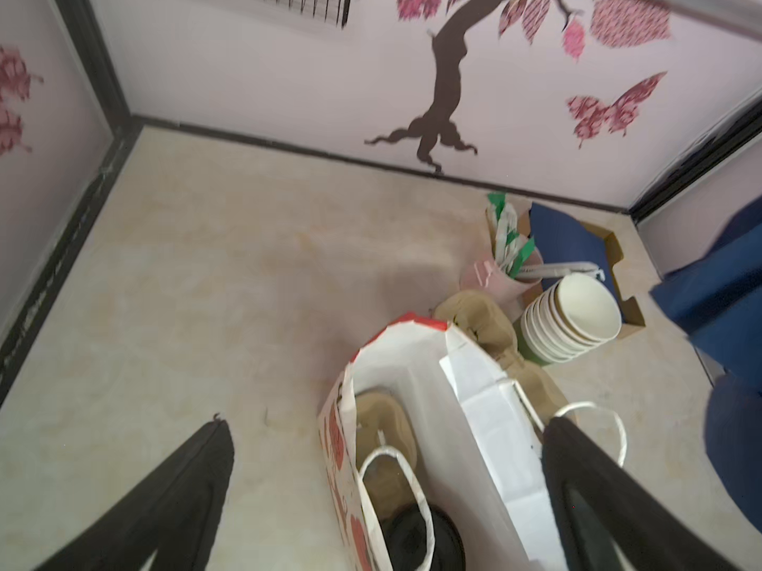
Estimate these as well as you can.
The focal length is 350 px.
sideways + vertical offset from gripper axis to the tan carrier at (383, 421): 3 mm right and 324 mm down
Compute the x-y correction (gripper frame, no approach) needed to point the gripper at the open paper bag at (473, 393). 82 mm right and 165 mm down
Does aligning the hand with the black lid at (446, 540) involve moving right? yes
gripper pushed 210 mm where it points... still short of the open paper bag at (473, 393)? no
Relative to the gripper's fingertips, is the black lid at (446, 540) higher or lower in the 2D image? lower
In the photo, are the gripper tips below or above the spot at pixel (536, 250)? below
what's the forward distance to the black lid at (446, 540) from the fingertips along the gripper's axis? approx. 129 mm
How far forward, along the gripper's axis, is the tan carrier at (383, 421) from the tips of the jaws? approx. 258 mm
